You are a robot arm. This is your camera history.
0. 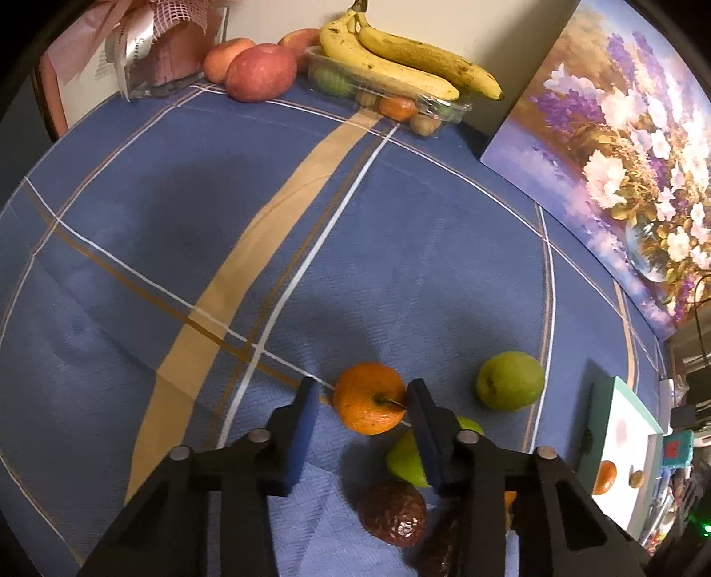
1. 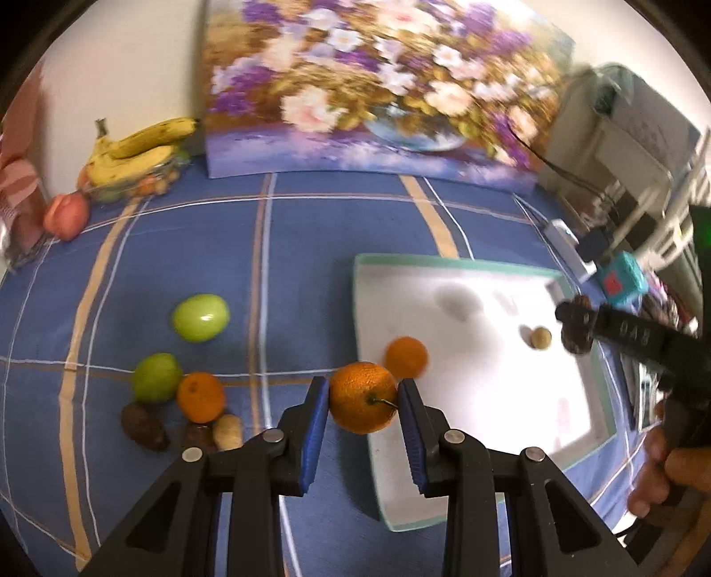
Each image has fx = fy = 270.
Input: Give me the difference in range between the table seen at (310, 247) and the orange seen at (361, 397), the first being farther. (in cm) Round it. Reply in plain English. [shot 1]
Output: The depth of the table seen at (310, 247) exceeds that of the orange seen at (361, 397) by 16 cm.
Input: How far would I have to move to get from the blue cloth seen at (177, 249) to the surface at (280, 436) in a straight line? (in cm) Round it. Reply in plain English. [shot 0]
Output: Taking depth into account, the blue cloth seen at (177, 249) and the surface at (280, 436) are 13 cm apart.
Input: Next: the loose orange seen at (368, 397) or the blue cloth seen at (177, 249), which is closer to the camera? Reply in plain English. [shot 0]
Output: In the comparison between the loose orange seen at (368, 397) and the blue cloth seen at (177, 249), the closer to the camera is the loose orange.
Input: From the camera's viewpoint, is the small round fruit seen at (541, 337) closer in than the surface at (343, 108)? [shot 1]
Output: yes
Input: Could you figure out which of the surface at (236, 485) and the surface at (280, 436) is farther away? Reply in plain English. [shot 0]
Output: Looking at the surface at (236, 485) and the surface at (280, 436), the one further back is the surface at (280, 436).
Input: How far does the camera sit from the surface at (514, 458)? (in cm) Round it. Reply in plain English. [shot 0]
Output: The camera's distance to the surface at (514, 458) comes out to 7 cm.
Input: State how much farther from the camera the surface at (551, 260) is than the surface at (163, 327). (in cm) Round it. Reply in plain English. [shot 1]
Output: The depth gap between the surface at (163, 327) and the farther surface at (551, 260) is 15 cm.
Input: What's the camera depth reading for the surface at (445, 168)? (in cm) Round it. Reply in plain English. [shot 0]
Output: The camera is separated from the surface at (445, 168) by 23 cm.
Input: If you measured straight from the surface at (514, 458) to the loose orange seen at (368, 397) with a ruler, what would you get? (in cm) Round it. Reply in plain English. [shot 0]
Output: The distance separating the surface at (514, 458) and the loose orange seen at (368, 397) is roughly 7 cm.
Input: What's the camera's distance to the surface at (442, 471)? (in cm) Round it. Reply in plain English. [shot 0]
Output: The estimated depth of the surface at (442, 471) from the camera is 7 cm.
